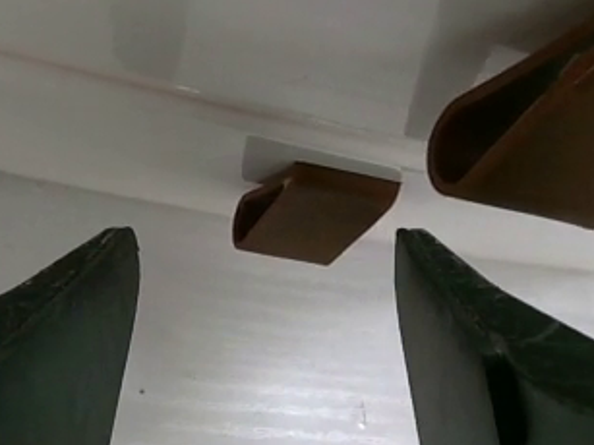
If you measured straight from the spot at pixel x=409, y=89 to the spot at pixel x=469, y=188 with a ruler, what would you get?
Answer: 1.7 centimetres
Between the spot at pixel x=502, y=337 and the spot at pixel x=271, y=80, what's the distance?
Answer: 4.1 centimetres
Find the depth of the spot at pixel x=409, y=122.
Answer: 10.3 centimetres
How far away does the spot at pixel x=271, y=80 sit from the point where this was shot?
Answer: 9.3 centimetres
